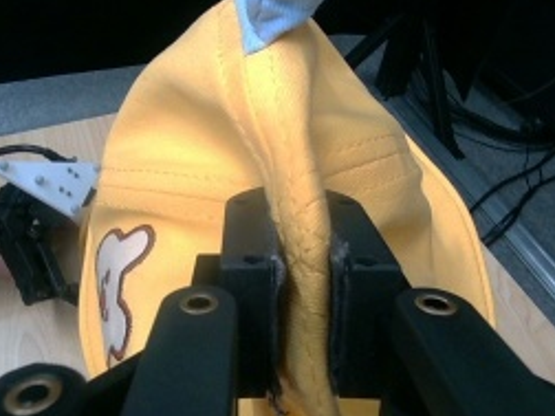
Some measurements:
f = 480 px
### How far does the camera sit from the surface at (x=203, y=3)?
57.2 inches.

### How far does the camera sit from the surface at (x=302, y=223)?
3.5 inches.

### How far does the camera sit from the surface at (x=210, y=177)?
5.1 inches.

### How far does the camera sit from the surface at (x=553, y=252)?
53.3 inches.

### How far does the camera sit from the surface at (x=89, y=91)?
60.1 inches.

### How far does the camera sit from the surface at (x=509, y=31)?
60.2 inches.

